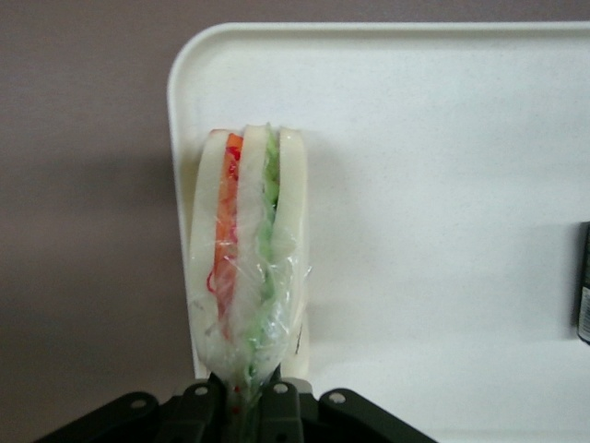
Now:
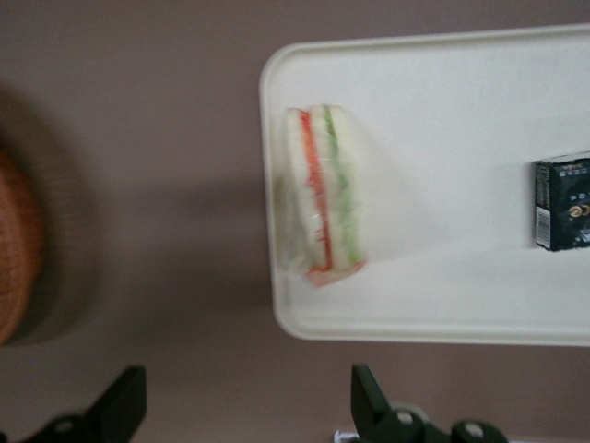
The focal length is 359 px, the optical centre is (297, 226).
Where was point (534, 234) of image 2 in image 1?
[574, 323]
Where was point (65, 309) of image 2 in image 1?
out of view
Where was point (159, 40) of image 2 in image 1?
out of view
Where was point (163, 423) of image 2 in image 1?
out of view
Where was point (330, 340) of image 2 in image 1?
out of view
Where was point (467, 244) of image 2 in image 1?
[482, 334]
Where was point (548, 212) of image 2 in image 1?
out of view
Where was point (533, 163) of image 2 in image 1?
[583, 225]
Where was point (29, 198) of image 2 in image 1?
out of view
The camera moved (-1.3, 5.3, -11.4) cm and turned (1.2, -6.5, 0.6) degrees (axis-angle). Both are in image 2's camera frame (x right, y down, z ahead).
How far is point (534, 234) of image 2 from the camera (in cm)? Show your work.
Match in image 1: (574, 323)
Lens distortion: small
Corrected for the turn = (574, 323) rotated by (-1.2, 6.5, -0.6) degrees = (649, 338)
Shift in x = 649 - 534 = 115 px
Pixels from centre = 649 - 297 = 352 px
Depth = (focal length * move right - pixels from centre * move ahead) / shift = (359 * (-1.3) - 352 * (-11.4)) / 115 = (-466.7 - (-4012.8)) / 115 = 3546.1 / 115 = 30.8 cm
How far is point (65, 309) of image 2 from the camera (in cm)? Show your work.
Match in image 1: out of view, so can't triangulate
Depth ≈ 38.3 cm
